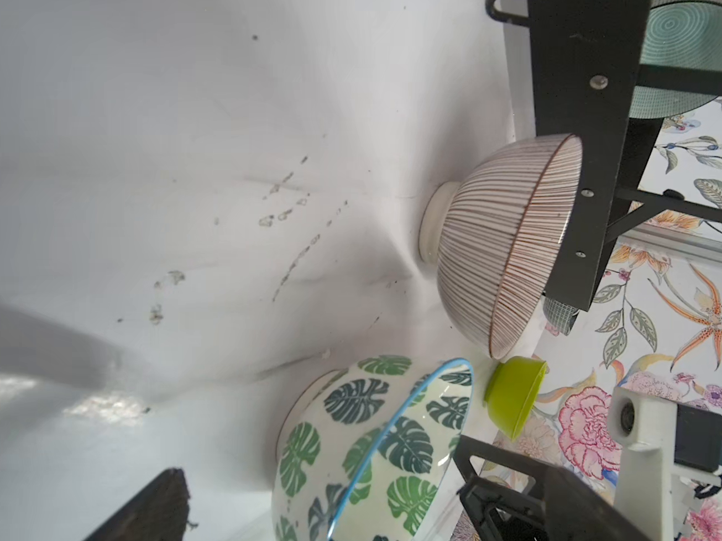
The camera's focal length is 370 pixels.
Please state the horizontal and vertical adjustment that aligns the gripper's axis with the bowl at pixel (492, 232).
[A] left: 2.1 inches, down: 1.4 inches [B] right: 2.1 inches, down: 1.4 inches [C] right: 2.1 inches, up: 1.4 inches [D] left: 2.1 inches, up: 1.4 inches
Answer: [C] right: 2.1 inches, up: 1.4 inches
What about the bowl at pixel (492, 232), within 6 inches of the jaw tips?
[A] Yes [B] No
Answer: [A] Yes
